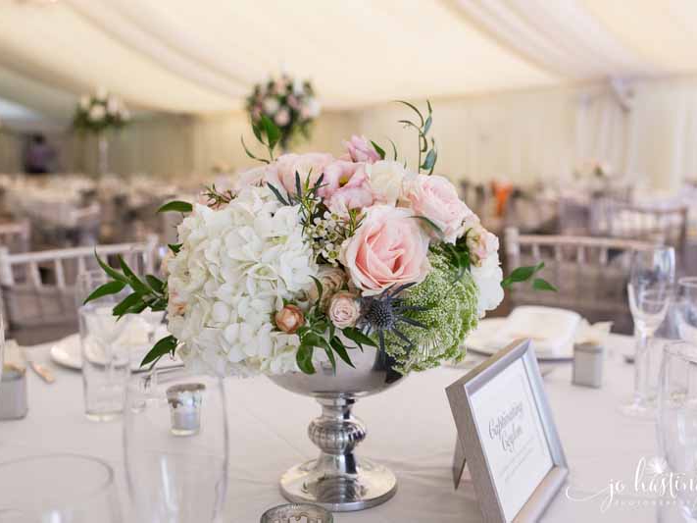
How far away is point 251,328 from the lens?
2.57ft

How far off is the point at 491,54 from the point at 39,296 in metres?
8.27

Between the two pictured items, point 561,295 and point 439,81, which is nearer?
point 561,295

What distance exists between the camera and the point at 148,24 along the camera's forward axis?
8.56 m

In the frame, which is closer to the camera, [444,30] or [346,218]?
[346,218]

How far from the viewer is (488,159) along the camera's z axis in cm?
1237

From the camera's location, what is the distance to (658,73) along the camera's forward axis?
9723mm

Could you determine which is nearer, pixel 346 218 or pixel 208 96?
pixel 346 218

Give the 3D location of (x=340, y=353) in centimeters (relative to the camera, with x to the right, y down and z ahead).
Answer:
(-1, 10, 80)

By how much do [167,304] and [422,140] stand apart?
420mm

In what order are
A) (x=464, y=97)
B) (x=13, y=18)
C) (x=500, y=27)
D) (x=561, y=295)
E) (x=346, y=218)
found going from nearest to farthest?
(x=346, y=218) → (x=561, y=295) → (x=500, y=27) → (x=13, y=18) → (x=464, y=97)

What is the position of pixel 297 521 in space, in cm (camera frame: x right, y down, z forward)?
(-6, 29, 80)

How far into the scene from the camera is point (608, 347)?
5.41ft

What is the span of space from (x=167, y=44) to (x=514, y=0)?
472 centimetres

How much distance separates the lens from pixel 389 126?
1369cm

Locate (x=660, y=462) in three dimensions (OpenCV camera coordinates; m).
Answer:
(0.45, 0.29, 1.03)

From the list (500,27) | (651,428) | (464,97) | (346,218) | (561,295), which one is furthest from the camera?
(464,97)

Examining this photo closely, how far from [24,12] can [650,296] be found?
9.58 meters

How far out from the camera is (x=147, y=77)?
12.0 m

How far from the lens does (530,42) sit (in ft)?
26.9

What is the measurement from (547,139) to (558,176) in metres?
1.11

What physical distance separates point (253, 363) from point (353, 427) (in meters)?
0.23

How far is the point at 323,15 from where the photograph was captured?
7970mm
